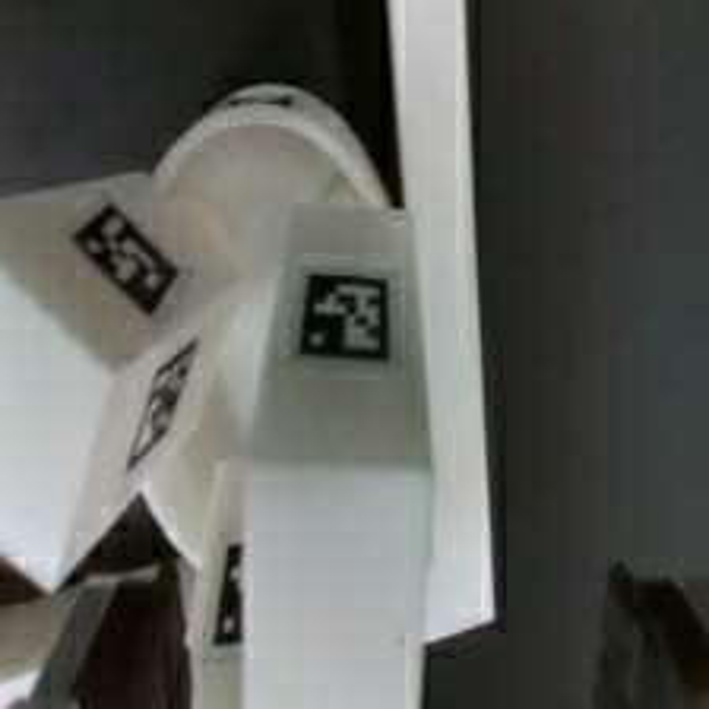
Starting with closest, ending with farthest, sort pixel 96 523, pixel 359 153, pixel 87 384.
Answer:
pixel 87 384
pixel 96 523
pixel 359 153

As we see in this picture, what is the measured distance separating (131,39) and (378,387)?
0.124 metres

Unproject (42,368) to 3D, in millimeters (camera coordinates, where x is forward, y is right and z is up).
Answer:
(98, -62, -2)

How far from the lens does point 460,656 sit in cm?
23.0

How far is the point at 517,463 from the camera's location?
208mm

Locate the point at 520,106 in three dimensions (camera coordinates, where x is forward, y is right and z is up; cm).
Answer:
(17.6, 5.6, 4.8)

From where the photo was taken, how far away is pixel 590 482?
0.687ft

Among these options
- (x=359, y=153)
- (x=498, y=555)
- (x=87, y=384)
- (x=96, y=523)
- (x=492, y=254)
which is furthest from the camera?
(x=498, y=555)

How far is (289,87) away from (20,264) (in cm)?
9.6

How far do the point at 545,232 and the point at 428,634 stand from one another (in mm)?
96

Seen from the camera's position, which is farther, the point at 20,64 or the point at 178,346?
the point at 20,64

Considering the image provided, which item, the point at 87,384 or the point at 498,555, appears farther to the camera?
the point at 498,555

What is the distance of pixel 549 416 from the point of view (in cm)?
20.3

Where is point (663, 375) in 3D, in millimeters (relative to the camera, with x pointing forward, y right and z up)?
(198, 120, -6)

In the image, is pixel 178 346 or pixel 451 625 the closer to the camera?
pixel 178 346

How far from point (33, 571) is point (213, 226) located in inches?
3.21

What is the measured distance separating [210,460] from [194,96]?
0.075m

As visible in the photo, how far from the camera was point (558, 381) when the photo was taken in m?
0.199

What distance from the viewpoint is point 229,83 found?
0.174 meters

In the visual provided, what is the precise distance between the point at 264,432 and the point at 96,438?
3.6 centimetres

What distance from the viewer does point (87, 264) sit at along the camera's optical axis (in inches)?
4.42

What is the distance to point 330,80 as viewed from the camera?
0.571ft

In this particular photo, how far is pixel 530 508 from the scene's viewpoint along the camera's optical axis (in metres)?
0.212
